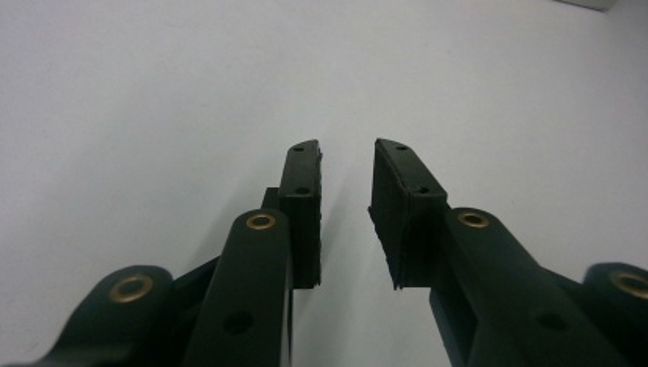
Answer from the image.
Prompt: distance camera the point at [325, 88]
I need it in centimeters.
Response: 16.3 cm.

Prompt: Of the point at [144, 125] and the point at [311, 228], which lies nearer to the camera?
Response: The point at [311, 228].

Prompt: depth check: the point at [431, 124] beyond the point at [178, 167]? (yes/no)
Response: Yes.

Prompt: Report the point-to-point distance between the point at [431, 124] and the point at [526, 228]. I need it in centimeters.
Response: 6.5 cm.

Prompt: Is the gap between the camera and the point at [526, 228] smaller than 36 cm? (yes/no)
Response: Yes.

